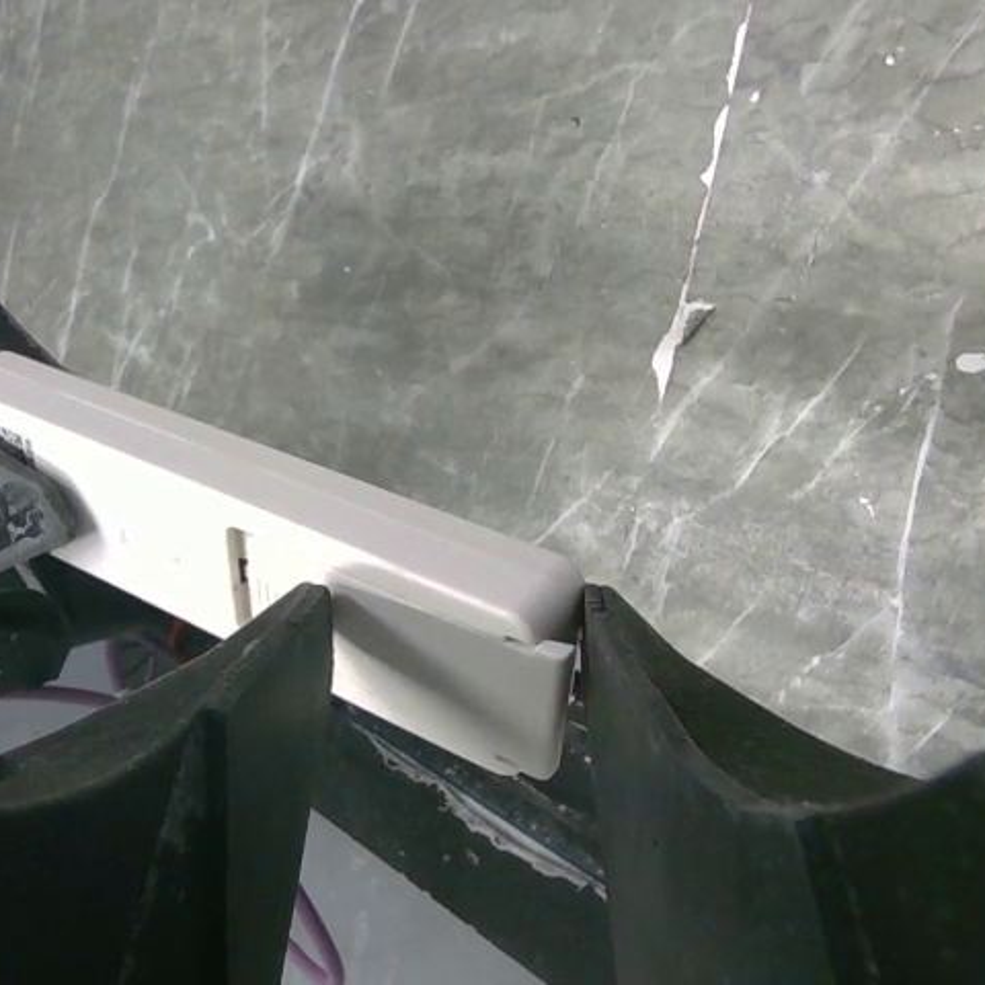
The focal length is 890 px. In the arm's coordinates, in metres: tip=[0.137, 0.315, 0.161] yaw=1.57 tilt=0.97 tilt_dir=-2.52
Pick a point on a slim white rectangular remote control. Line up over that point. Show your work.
Slim white rectangular remote control: pixel (278, 538)
Spot straight below the gripper: (451, 599)
Error right in the picture ≈ -0.026 m
Error up in the picture ≈ 0.009 m
Picture right, in the arm's axes = (cos(yaw), sin(yaw)) = (cos(1.57), sin(1.57)) = (0.001, 1.000)
Picture up, in the arm's axes = (-sin(yaw), cos(yaw)) = (-1.000, 0.001)
Move = error right × picture right + error up × picture up = -0.026 × (0.001, 1.000) + 0.009 × (-1.000, 0.001) = (-0.009, -0.026) m
New position = tip + move = (0.137, 0.315) + (-0.009, -0.026) = (0.128, 0.289) m
Length of the move = √((-0.009)² + (-0.026)²) = 0.028 m
Already lined up (within 0.02 m)? 0.028 ≥ 0.02, so no
